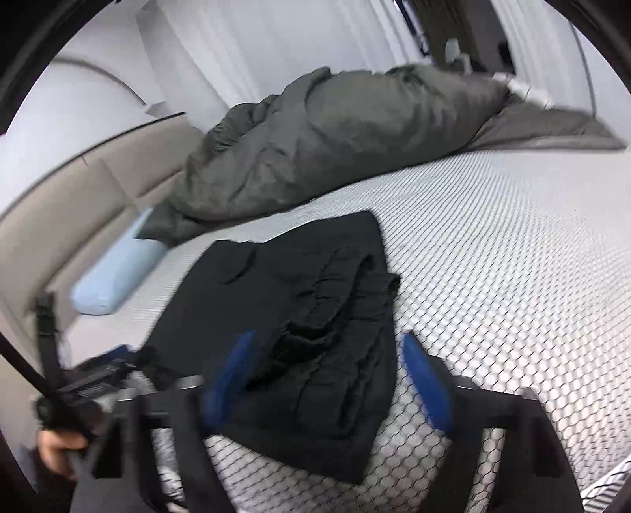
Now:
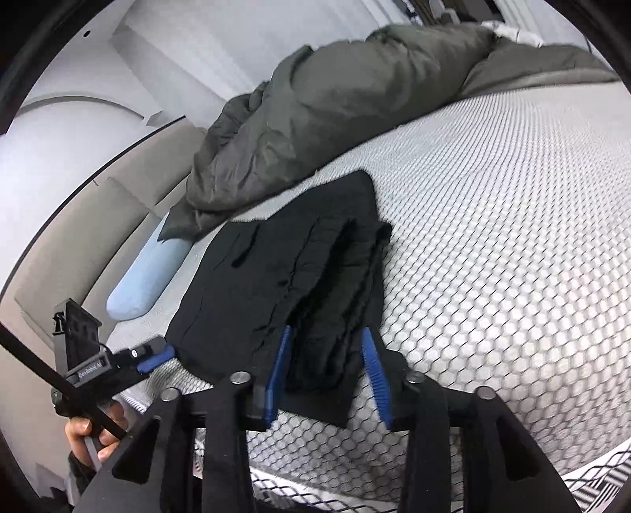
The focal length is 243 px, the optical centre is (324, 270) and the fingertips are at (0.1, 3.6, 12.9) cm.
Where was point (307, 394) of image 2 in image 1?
[314, 441]
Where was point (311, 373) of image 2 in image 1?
[319, 420]
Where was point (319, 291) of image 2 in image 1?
[331, 334]
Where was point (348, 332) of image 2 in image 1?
[362, 385]
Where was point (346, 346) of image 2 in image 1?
[360, 400]
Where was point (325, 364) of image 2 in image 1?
[336, 413]
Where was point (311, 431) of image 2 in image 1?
[321, 485]
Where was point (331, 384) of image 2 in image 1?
[342, 435]
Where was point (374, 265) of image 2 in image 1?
[386, 317]
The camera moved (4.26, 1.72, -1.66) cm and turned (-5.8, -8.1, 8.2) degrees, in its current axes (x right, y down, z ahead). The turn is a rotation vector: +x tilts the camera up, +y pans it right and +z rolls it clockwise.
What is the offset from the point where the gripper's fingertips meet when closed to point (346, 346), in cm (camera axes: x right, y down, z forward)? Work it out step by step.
Match in image 1: (360, 400)
Lens distortion: too large to triangulate
Depth ≈ 16.2 cm
Right of the camera ≈ 1.5 cm
Down from the camera ≈ 5.3 cm
Offset = (right, down, depth) − fingertips = (1.5, 5.3, 16.2) − (0.1, 3.6, 12.9) = (1.4, 1.7, 3.3) cm
Between the fingers? no
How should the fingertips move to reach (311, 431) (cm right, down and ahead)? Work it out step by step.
Match in image 1: (321, 485)
Lens distortion: too large to triangulate
Depth ≈ 14.2 cm
Right of the camera ≈ -0.9 cm
Down from the camera ≈ 11.2 cm
Offset = (right, down, depth) − fingertips = (-0.9, 11.2, 14.2) − (0.1, 3.6, 12.9) = (-1.0, 7.6, 1.3) cm
Between the fingers? no
